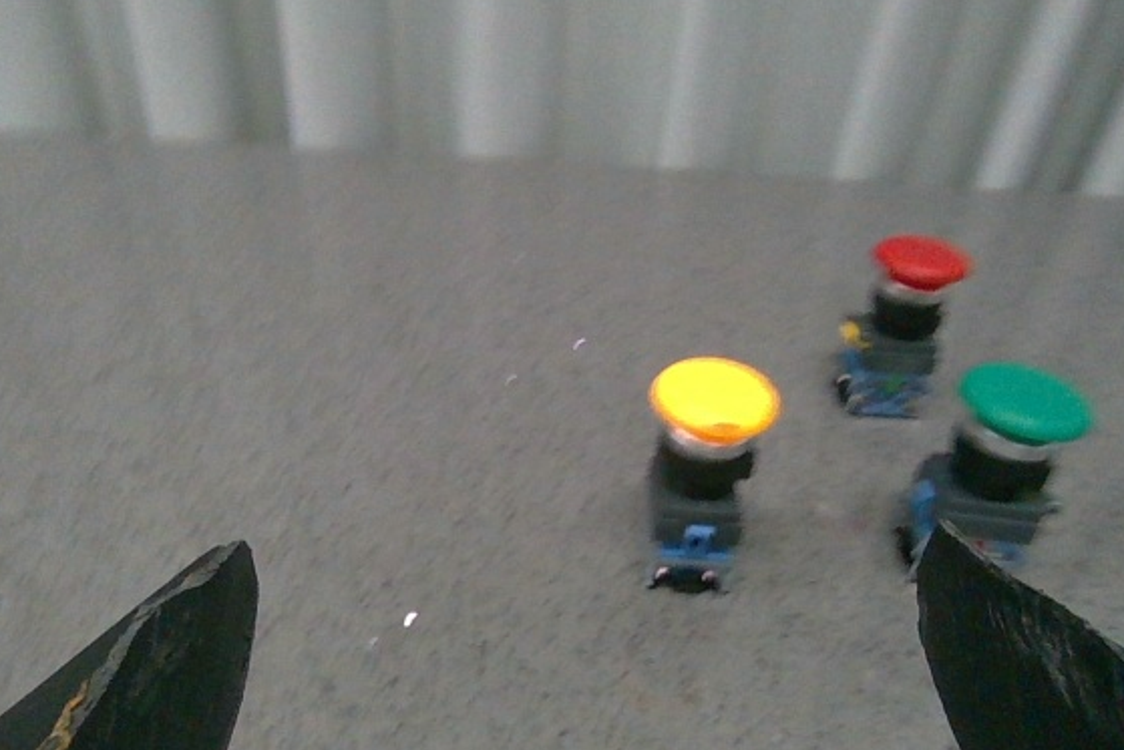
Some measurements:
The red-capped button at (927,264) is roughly 1.4 in across.
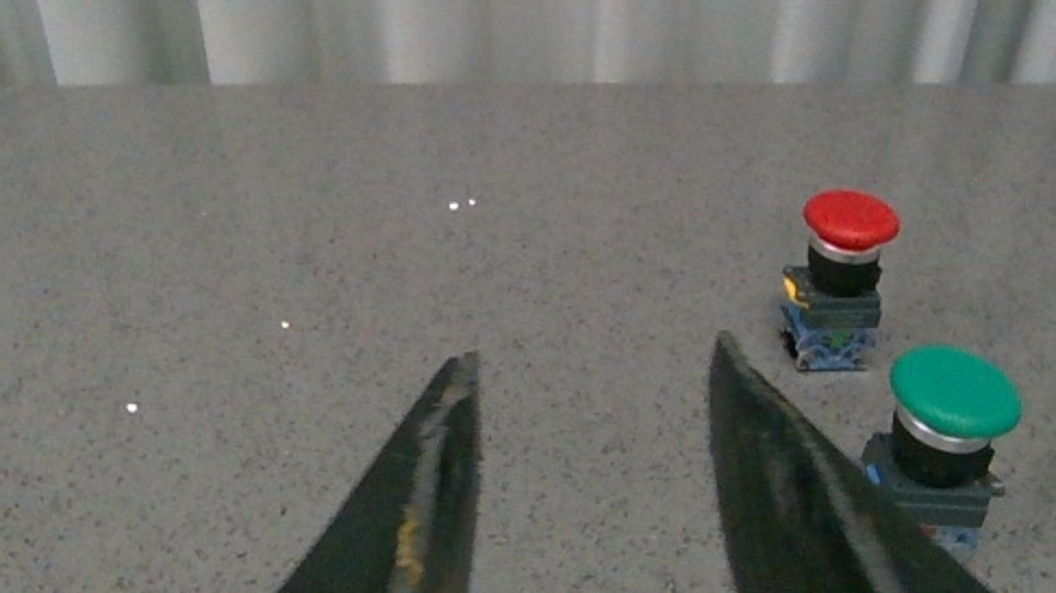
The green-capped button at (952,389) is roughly 1.5 in across.
